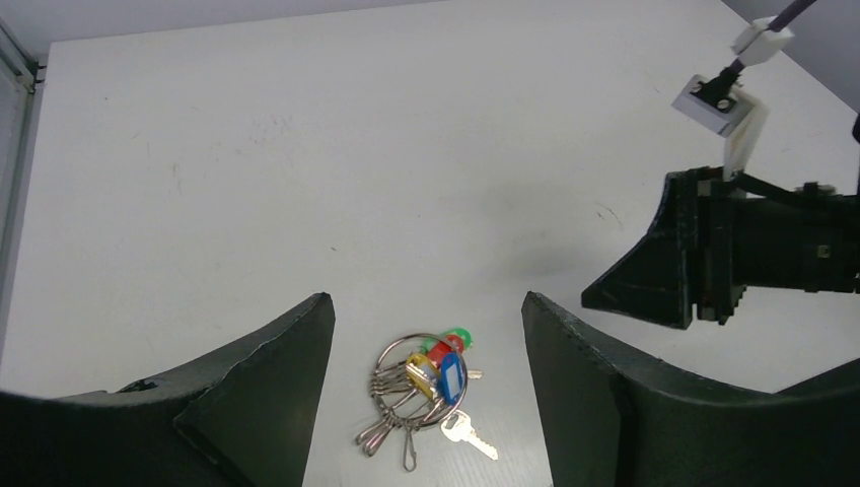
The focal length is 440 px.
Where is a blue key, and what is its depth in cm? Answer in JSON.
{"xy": [449, 367], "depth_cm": 39.5}
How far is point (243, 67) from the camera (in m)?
0.600
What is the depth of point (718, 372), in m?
0.419
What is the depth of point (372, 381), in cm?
38.7
